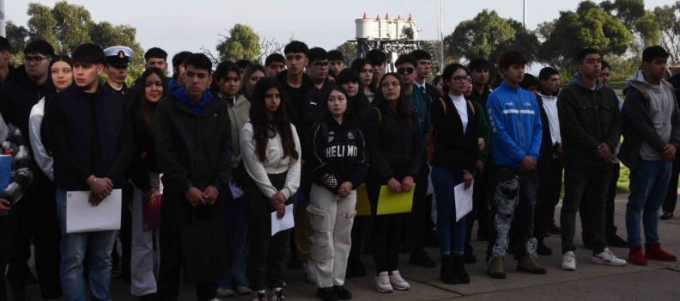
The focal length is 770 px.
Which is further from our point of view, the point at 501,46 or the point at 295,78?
the point at 501,46

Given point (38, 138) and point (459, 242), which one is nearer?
point (38, 138)

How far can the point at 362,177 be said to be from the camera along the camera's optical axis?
6391mm

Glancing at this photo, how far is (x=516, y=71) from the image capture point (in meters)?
7.15

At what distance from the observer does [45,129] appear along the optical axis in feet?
18.0

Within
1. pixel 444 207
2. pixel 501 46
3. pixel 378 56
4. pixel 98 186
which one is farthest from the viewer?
pixel 501 46

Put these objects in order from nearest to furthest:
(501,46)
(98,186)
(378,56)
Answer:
(98,186) → (378,56) → (501,46)

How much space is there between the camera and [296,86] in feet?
24.1

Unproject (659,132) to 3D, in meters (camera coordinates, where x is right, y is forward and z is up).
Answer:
(3.26, 7.80, 0.19)

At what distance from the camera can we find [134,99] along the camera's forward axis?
6301 mm

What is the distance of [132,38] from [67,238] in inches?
2325

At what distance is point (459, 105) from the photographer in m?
7.04

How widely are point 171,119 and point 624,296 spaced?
4022mm

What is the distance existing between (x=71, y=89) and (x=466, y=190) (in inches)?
138

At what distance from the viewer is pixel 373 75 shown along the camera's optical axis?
880 cm

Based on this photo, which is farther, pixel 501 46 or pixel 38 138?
pixel 501 46

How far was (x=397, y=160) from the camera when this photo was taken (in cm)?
672

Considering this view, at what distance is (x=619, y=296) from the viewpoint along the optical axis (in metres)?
6.48

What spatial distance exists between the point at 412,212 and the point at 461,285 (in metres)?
0.98

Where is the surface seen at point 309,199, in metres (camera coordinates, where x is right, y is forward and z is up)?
(-0.26, 6.51, -0.42)

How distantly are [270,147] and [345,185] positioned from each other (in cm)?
72

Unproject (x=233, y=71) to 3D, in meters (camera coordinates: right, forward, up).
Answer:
(-0.93, 6.69, 0.69)

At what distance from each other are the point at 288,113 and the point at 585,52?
3098 mm
